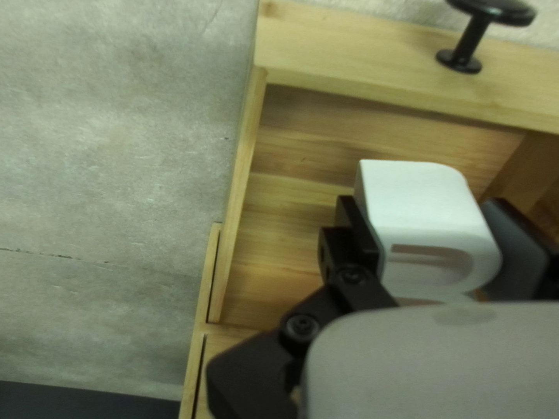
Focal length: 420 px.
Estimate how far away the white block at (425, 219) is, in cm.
17.4
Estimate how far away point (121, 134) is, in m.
0.24
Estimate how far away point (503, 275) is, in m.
0.14
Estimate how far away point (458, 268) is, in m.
0.15
